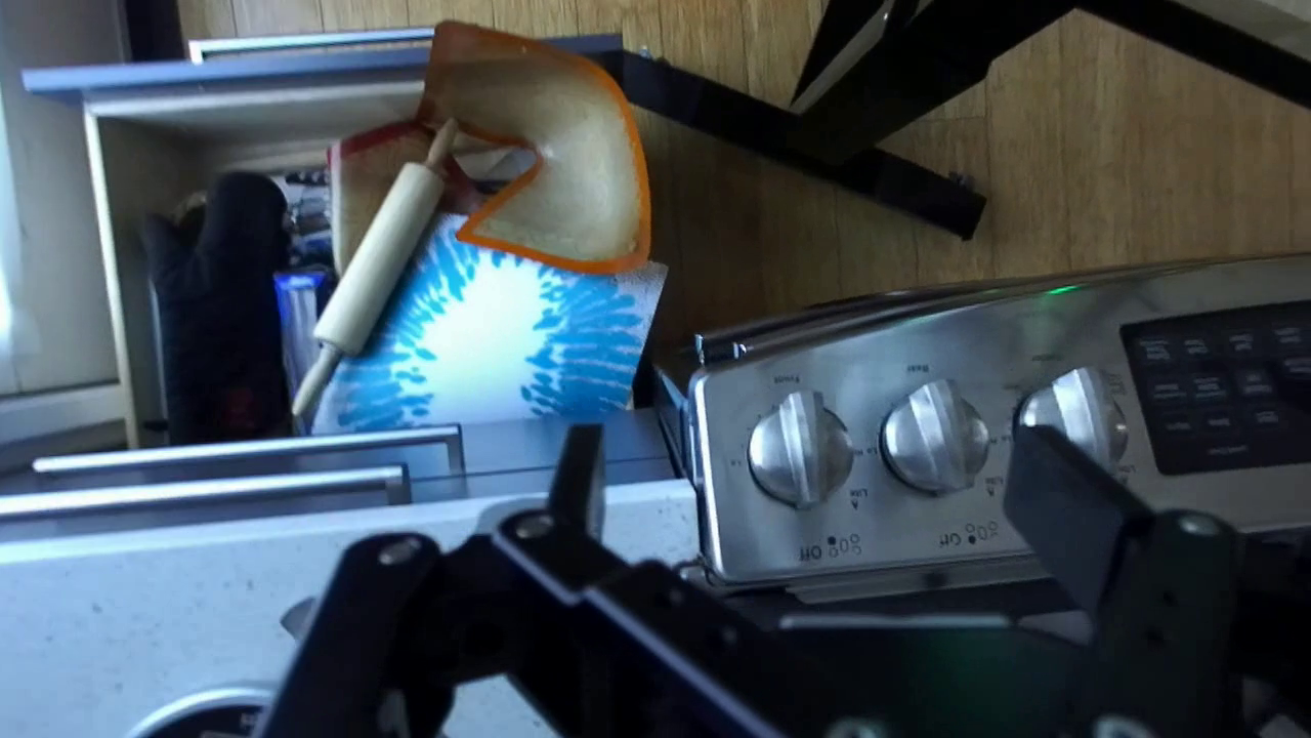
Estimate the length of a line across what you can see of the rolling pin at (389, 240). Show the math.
Real size ~ 45.4 cm
Edge pixels: (297, 416), (454, 120)
Size in pixels = sqrt((454 - 297)**2 + (416 - 120)**2) = 335 px
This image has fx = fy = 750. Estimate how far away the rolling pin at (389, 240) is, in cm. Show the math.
Depth = focal length * real size / size in pixels = 750 * 45.4 / 335 = 101.6 cm
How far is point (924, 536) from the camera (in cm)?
37.1
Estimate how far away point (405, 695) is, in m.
0.088
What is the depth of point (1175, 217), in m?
1.330
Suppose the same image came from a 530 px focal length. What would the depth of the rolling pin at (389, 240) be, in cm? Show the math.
Depth = focal length * real size / size in pixels = 530 * 45.4 / 335 = 71.8 cm
